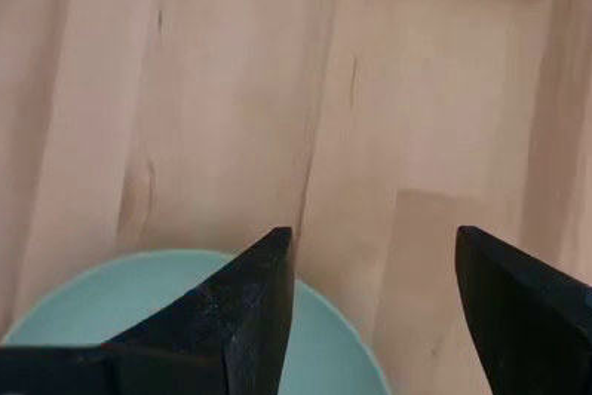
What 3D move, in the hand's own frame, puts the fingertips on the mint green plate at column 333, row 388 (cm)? 1.2 cm left; 13.3 cm down; 8.8 cm forward.
